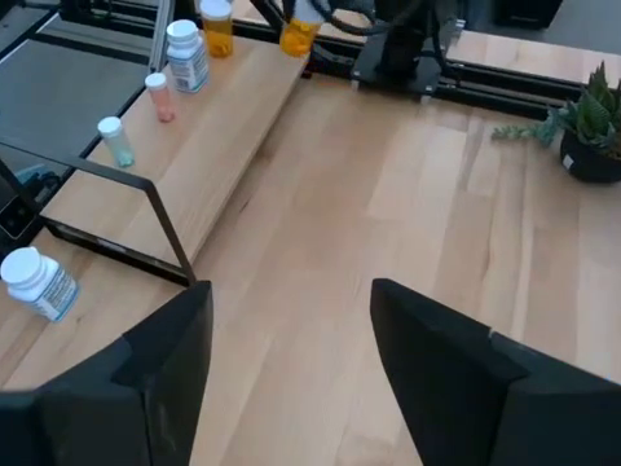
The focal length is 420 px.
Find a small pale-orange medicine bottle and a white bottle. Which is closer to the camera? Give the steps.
Small pale-orange medicine bottle: pixel (157, 79), depth ≈ 52.4 cm
White bottle: pixel (35, 277), depth ≈ 40.6 cm
Comparison: 40.6 < 52.4
Closer: white bottle
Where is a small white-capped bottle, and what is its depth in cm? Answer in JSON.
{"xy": [110, 127], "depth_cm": 47.5}
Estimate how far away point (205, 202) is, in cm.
48.5
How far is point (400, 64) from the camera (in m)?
0.612
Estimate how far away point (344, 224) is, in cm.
50.9
